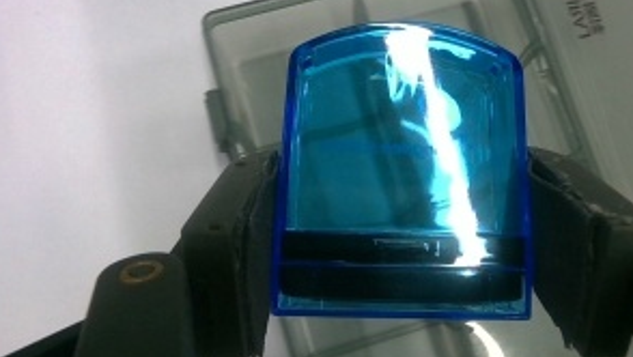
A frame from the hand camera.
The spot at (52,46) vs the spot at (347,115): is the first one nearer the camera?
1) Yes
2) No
2)

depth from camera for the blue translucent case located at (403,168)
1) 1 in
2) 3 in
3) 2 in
2)

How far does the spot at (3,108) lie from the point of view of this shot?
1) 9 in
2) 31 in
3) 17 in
1)

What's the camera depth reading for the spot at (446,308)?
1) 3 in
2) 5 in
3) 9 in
1)

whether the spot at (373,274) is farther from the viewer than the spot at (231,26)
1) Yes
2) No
2)

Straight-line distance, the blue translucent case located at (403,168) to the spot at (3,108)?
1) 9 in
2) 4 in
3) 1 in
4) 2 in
1)

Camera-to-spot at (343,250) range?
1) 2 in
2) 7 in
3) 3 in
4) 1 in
3)

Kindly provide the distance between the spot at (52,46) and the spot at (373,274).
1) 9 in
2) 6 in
1)

